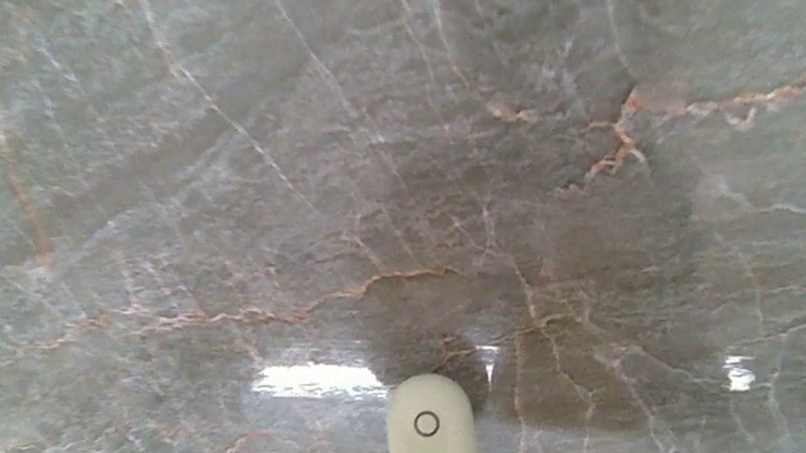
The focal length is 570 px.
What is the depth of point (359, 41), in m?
0.083
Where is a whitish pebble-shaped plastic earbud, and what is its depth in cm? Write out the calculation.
Position in the image: (433, 440)
Edges: (387, 445), (476, 437)
Apparent size = sqrt((476 - 387)**2 + (445 - 437)**2) = 89 px
Actual size ~ 1.6 cm
Distance from the camera = focal length * actual size / apparent size = 570 * 1.6 / 89 = 10.2 cm
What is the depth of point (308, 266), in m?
0.101
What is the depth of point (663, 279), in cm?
8.8
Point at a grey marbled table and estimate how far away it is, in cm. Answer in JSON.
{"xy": [627, 179], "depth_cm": 8.3}
